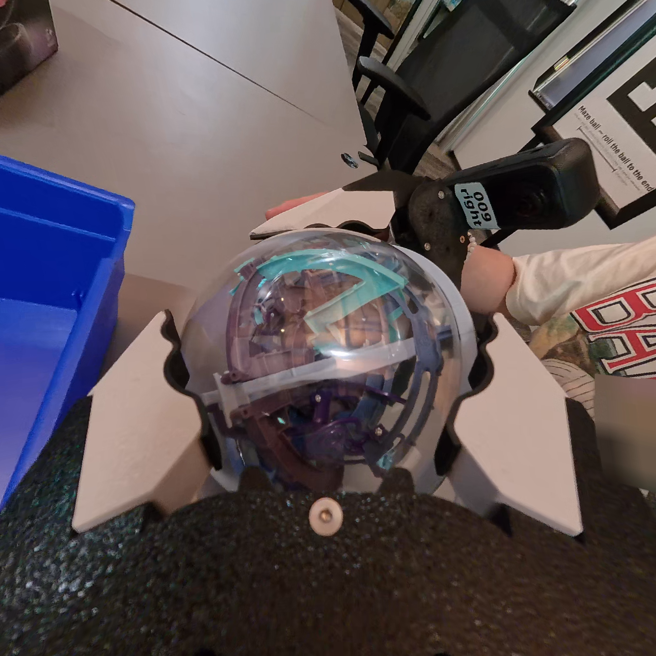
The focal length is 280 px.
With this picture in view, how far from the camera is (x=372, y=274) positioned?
0.123m

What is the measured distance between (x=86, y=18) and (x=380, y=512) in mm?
547

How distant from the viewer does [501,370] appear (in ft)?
0.290

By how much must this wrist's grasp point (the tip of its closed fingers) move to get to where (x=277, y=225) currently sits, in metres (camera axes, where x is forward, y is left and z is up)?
(0.007, 0.029, 0.045)

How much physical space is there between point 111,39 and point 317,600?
530 millimetres

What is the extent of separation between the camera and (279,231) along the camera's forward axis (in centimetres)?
15.8

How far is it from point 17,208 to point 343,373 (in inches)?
6.46

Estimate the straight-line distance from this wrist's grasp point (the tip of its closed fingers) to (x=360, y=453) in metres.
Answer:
0.079

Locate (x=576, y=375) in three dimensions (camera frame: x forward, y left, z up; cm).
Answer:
(32.0, -28.9, -5.5)

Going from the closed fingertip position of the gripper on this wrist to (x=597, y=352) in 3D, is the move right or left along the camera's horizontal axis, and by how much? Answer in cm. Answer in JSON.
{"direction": "right", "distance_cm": 31.0}

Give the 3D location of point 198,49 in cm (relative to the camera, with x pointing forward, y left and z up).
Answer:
(40.2, 18.9, 40.7)

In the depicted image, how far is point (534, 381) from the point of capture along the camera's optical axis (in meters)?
0.084

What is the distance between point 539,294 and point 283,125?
0.456 meters

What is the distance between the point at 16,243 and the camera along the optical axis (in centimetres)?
13.9

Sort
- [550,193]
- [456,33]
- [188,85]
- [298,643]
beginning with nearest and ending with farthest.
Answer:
[298,643], [550,193], [188,85], [456,33]

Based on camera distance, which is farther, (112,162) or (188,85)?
(188,85)

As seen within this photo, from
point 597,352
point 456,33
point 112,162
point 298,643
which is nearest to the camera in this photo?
point 298,643

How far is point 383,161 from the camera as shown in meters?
0.881

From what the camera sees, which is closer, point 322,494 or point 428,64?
point 322,494

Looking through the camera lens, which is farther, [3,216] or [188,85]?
[188,85]

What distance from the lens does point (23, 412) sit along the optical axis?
152 mm

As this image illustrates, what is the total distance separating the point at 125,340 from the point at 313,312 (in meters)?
0.159

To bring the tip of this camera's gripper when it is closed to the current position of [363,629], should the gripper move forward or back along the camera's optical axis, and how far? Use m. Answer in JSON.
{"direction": "back", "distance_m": 0.114}

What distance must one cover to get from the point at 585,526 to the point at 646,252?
0.433 metres

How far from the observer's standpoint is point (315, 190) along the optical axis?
15.28 inches

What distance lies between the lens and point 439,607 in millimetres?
40

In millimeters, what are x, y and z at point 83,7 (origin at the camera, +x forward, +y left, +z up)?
(319, 284, 372)
